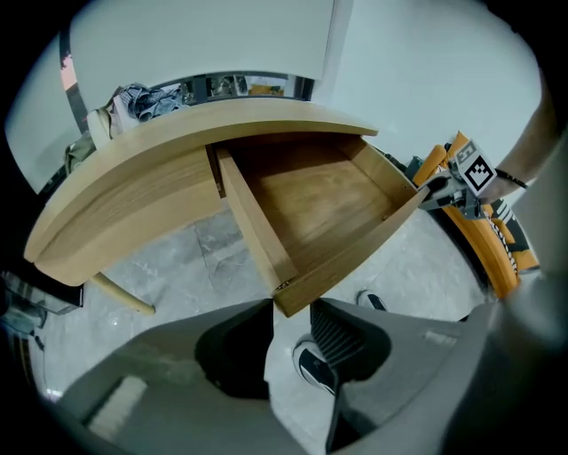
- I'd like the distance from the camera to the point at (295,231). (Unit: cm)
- Estimated at 18.7 centimetres.
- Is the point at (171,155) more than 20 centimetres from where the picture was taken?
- nope
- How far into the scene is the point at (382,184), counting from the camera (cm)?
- It's about 27.1 centimetres away.
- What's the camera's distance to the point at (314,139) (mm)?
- Approximately 326 millimetres.
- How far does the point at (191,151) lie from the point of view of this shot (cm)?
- Close to 11.8 centimetres.
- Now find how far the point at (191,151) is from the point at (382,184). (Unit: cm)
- About 37.2 centimetres.
